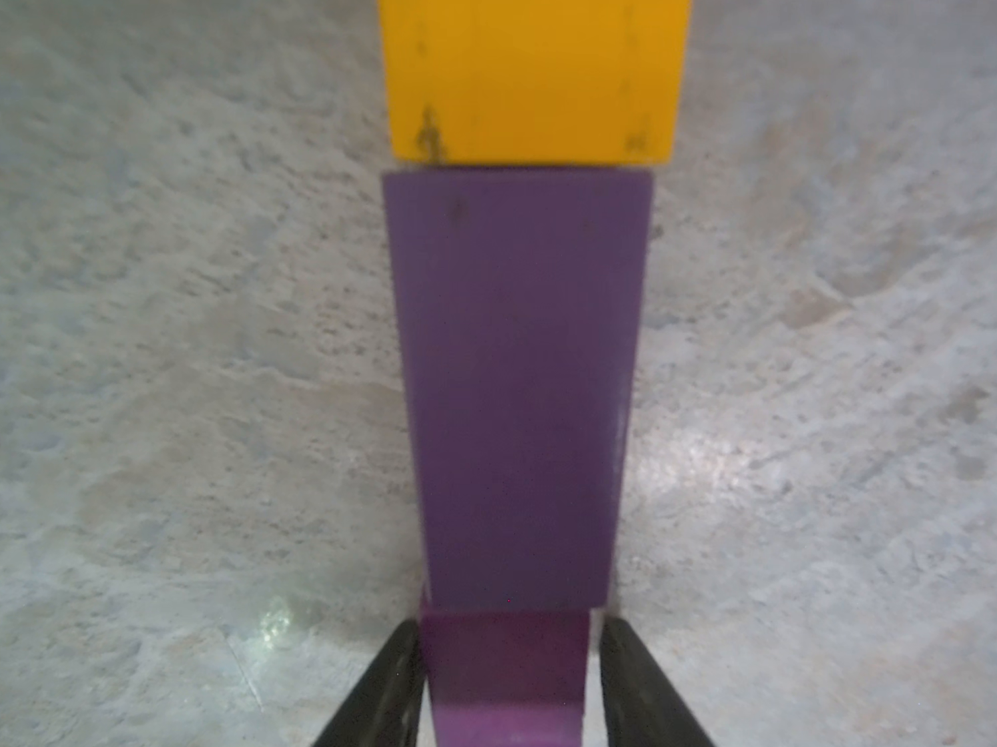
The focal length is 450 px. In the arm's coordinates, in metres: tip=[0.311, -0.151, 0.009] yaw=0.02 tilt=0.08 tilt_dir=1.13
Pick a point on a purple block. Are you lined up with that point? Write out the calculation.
Purple block: at (505, 663)
Where the gripper would land: (517, 635)
Gap right in the picture ≈ -0.002 m
Gap up in the picture ≈ 0.011 m, after correcting for the viewing angle (in raw pixels, the point is below the landing spot)
Picture right, in the arm's axes = (cos(yaw), sin(yaw)) = (cos(0.02), sin(0.02)) = (1.000, 0.020)
Picture up, in the arm's axes = (-sin(yaw), cos(yaw)) = (-0.020, 1.000)
Move = gap right * picture right + gap up * picture up = -0.002 * (1.000, 0.020) + 0.011 * (-0.020, 1.000) = (-0.002, 0.011) m
New position = tip + move = (0.311, -0.151) + (-0.002, 0.011) = (0.309, -0.140) m
Length of the move = sqrt((-0.002)^2 + 0.011^2) = 0.011 m
Lined up (within 0.02 m)? 0.011 < 0.02, so yes
